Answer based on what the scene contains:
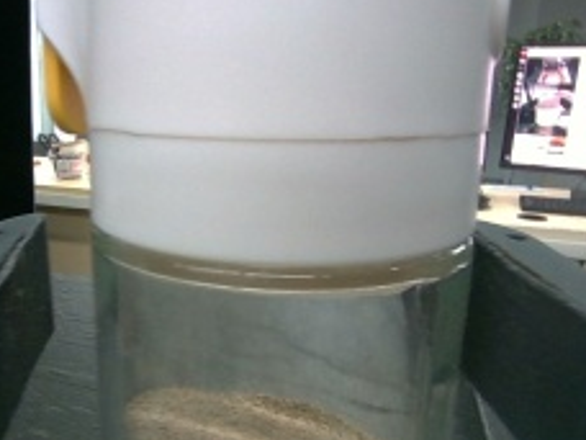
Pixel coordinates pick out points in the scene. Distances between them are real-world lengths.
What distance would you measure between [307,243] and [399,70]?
0.073ft

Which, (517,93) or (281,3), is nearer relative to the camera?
(281,3)

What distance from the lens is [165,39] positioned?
6.3cm

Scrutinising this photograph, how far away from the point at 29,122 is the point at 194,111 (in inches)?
59.82

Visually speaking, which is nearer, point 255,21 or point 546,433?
point 255,21

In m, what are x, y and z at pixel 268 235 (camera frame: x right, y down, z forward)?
(-0.003, 0.002, 0.067)

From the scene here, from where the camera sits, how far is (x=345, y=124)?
0.214 ft

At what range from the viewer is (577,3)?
15.292 feet

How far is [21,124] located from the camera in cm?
137.4

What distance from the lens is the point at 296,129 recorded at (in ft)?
0.210

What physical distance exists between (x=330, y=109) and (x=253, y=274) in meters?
0.021

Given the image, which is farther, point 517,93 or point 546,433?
point 517,93

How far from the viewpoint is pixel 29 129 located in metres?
1.398

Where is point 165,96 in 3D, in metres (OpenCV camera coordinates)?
(-0.015, -0.015, 0.064)

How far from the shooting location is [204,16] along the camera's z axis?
0.061m

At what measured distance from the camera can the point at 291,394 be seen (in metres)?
0.072

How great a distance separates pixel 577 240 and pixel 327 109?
1413 millimetres

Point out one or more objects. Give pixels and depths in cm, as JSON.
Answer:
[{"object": "jar", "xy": [284, 289], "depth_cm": 6.8}]
